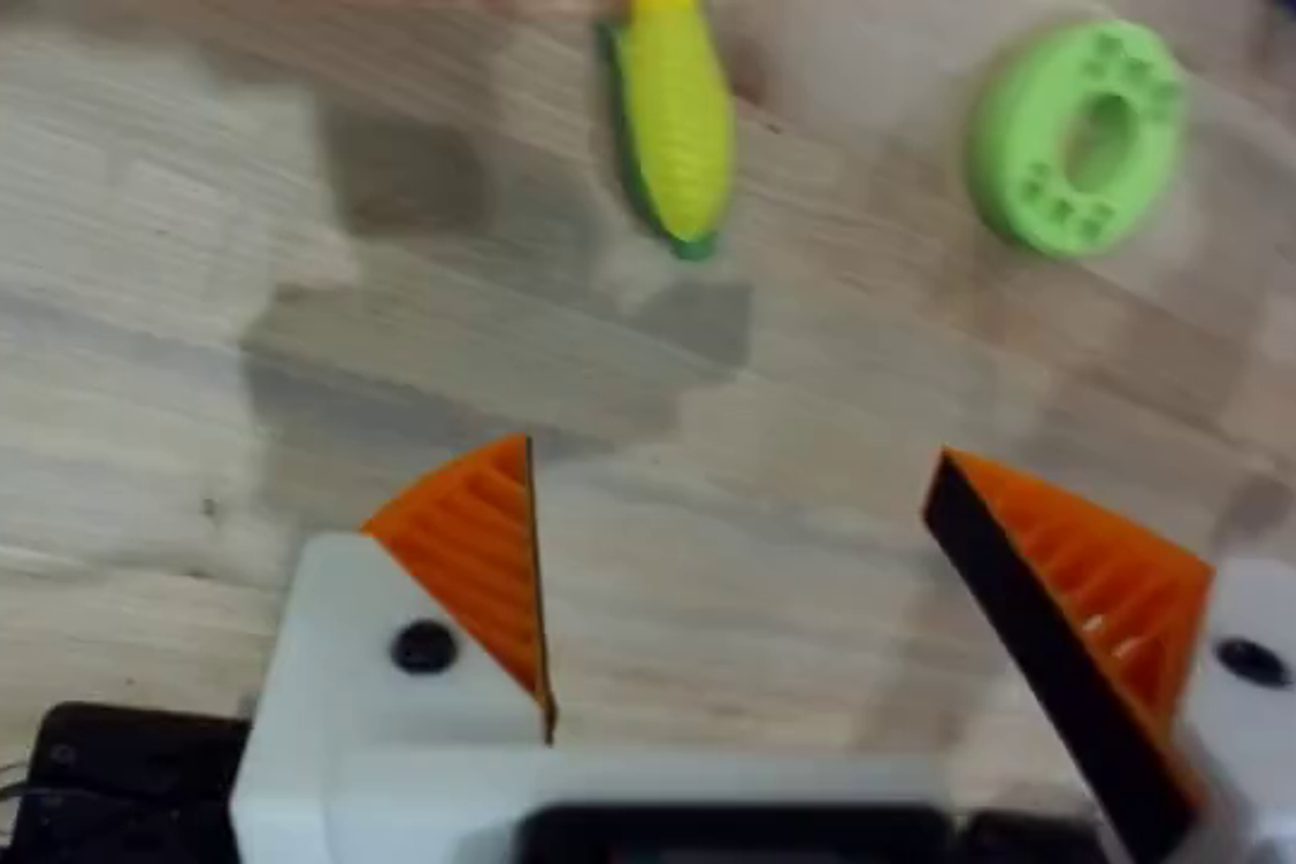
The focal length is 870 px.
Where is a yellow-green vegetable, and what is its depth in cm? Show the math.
Pixel: (670, 121)
Opposite edges: (612, 139), (733, 118)
Span in pixels = √((733 - 612)² + (139 - 118)²) = 123 px
Real span ≈ 4.4 cm
Distance from the camera = focal length · real span / span in pixels = 870 · 4.4 / 123 = 31.1 cm
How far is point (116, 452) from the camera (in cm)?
29.8
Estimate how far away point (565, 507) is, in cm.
35.9
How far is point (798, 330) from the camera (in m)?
0.361
